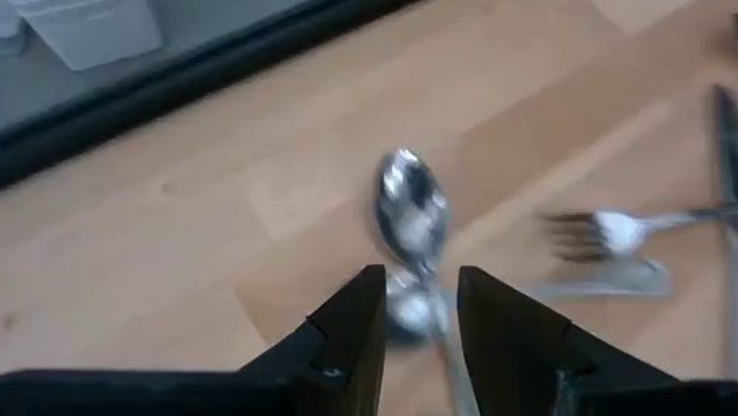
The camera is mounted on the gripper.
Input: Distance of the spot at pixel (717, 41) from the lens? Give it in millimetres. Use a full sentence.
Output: The range from the camera to the spot at pixel (717, 41) is 325 millimetres.
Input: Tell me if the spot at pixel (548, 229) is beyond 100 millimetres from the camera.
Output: yes
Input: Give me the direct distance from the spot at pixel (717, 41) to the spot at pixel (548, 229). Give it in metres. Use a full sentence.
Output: The estimated distance from the spot at pixel (548, 229) to the spot at pixel (717, 41) is 0.215 metres.
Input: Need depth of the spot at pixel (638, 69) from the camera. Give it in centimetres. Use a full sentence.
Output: Relative to the camera, the spot at pixel (638, 69) sits at a depth of 30.7 centimetres.
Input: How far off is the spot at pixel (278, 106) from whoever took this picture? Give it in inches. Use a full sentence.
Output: Along the camera's viewing axis, the spot at pixel (278, 106) is 10.5 inches out.
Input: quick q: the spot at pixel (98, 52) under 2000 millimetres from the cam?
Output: yes
